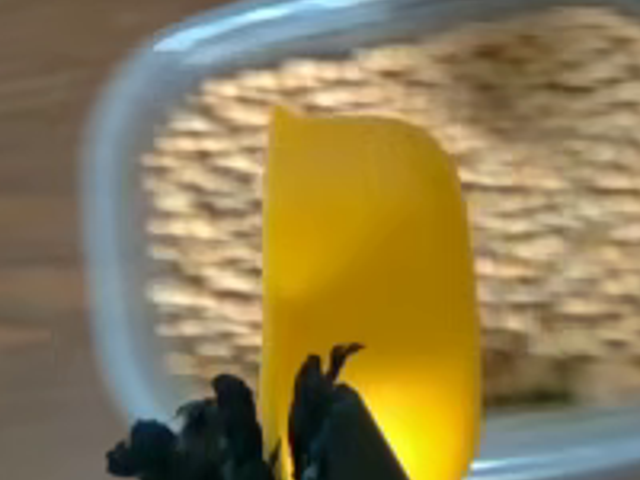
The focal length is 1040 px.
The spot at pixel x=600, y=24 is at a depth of 0.249 m.
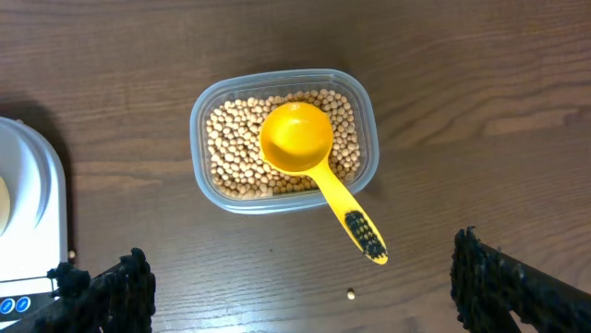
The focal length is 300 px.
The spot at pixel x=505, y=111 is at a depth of 0.351 m.
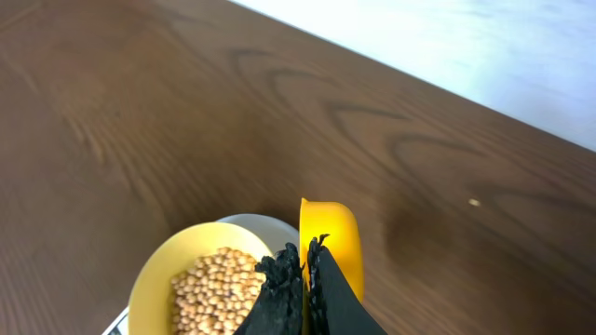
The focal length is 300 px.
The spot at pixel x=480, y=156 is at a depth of 0.330 m.
